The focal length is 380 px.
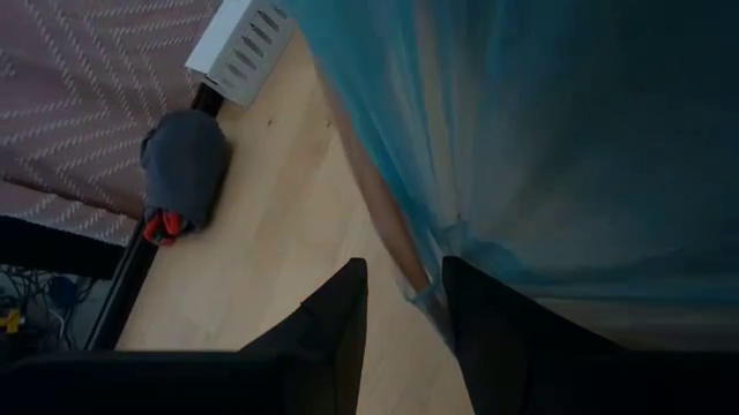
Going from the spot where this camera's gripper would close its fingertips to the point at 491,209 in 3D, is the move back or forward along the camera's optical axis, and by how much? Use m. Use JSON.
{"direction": "forward", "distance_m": 0.071}

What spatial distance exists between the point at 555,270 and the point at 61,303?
2385 mm

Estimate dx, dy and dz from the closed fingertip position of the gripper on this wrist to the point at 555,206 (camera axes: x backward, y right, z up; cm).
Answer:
(-6.1, 7.4, 2.1)

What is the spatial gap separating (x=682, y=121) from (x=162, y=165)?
340 millimetres

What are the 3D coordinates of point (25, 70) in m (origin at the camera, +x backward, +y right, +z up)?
(-0.717, -0.669, 0.271)

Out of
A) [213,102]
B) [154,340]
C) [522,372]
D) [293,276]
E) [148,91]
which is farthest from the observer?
[148,91]

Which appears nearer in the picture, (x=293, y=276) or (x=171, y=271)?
(x=293, y=276)

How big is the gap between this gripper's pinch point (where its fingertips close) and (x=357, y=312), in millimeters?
26

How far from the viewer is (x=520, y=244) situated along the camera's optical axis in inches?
6.76

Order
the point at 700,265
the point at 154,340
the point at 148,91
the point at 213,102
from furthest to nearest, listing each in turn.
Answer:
1. the point at 148,91
2. the point at 213,102
3. the point at 154,340
4. the point at 700,265

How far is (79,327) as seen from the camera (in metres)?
1.740

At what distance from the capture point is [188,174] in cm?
31.3

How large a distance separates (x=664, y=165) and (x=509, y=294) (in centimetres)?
12.4

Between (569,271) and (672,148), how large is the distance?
0.218 feet

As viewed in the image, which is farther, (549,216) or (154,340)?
(154,340)

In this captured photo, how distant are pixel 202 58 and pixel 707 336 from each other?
391mm

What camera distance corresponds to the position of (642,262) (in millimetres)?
150

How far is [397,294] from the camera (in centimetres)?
21.7

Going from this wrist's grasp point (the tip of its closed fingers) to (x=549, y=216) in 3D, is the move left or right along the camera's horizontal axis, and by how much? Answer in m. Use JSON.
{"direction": "right", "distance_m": 0.071}

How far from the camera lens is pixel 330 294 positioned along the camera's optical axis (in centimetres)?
8.0

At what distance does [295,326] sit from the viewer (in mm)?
66

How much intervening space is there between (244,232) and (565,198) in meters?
0.236

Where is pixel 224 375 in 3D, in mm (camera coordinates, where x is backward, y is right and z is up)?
(-35, -14, -15)

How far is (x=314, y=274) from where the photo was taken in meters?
0.252

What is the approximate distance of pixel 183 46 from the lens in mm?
932

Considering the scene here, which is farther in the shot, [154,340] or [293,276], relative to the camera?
[154,340]

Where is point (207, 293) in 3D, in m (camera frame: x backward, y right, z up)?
(-0.302, -0.134, -0.067)
